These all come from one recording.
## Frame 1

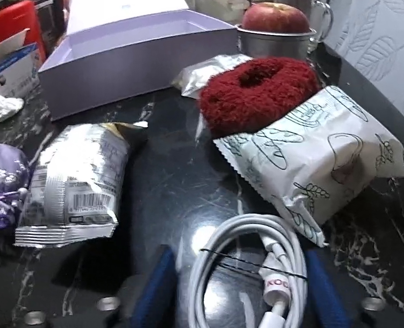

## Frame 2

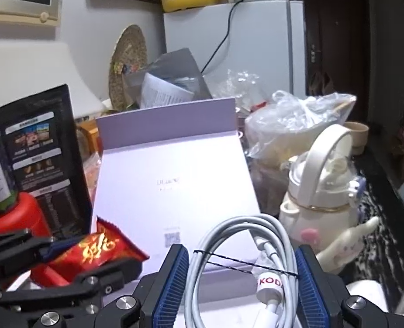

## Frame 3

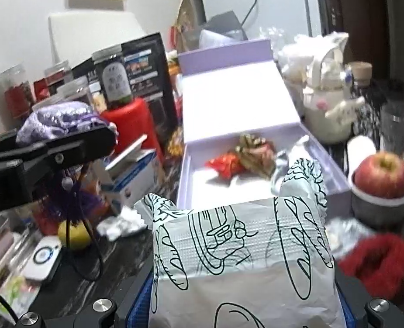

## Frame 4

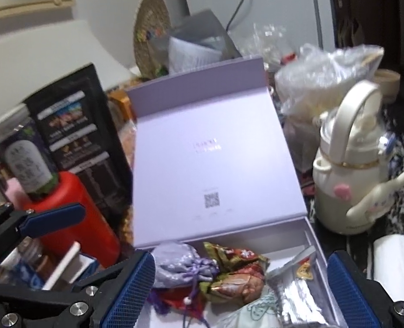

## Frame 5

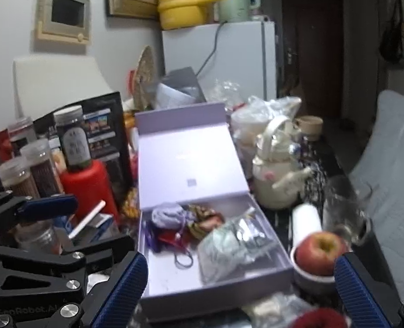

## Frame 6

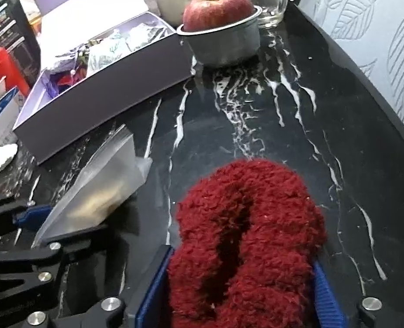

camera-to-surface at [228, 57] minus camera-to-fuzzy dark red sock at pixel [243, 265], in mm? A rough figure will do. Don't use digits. one hundred seventy-four millimetres
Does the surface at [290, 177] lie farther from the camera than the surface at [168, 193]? no
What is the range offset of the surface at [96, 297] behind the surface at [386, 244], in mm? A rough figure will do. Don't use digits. thirty-six millimetres
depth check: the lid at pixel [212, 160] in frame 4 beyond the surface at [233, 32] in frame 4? no
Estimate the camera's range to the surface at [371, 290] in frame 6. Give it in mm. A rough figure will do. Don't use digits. one hundred four millimetres
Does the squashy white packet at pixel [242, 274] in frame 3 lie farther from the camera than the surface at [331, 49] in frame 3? no
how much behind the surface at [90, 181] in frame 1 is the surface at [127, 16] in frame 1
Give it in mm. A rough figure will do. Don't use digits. two hundred eighty-eight millimetres
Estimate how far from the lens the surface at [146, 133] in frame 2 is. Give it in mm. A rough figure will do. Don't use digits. four hundred twenty millimetres
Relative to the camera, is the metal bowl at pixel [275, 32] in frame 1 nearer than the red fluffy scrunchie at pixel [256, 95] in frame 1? no
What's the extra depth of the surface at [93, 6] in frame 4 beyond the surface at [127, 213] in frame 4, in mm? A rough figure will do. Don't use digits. one hundred seventy-three millimetres
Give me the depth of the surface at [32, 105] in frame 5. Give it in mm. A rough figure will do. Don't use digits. five hundred fifty-six millimetres
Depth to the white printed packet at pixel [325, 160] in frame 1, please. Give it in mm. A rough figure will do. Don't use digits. one hundred seven millimetres
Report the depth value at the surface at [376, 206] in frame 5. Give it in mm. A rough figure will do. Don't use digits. five hundred fifty-seven millimetres
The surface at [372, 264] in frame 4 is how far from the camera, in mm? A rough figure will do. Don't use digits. two hundred sixty-eight millimetres
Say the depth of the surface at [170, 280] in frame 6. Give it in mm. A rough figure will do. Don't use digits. ninety-six millimetres
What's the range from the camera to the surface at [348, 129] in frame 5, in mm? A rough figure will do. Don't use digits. three thousand two hundred eighty-six millimetres
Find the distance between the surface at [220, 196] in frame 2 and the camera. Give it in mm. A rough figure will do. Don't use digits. three hundred forty-six millimetres
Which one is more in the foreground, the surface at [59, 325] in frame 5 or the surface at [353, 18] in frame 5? the surface at [59, 325] in frame 5
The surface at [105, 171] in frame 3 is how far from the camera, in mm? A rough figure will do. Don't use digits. three hundred ninety-three millimetres
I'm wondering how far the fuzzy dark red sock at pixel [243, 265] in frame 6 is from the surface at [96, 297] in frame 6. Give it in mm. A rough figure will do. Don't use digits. one hundred sixteen millimetres
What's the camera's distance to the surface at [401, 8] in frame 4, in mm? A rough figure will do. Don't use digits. two thousand two hundred sixty-two millimetres
